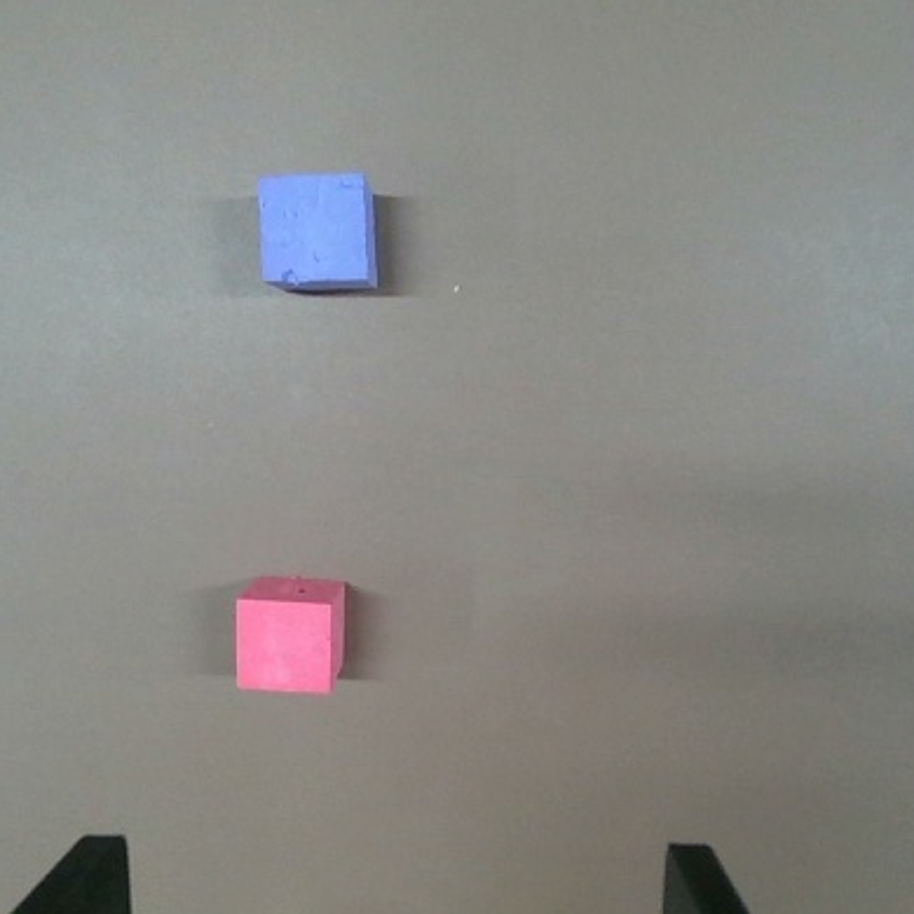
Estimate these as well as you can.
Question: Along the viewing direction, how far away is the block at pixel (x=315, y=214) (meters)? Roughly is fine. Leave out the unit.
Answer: 0.52

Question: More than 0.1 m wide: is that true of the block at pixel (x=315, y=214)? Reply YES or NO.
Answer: NO

